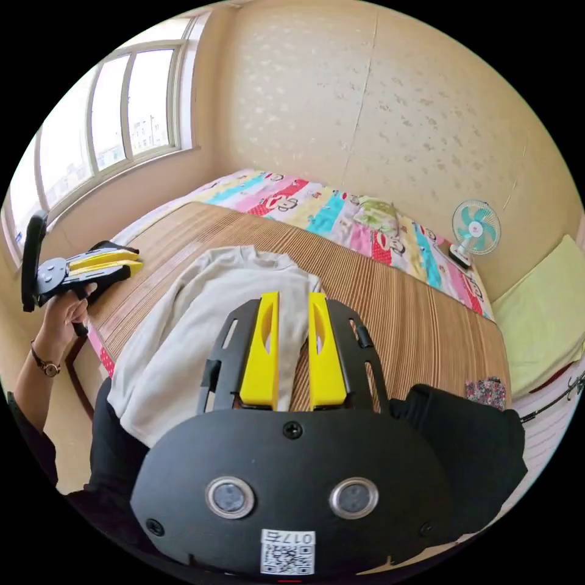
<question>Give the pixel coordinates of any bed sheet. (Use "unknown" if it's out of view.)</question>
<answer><340, 214></answer>
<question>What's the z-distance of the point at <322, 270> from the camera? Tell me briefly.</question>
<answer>The z-distance from the camera to the point at <322, 270> is 0.575 metres.</answer>
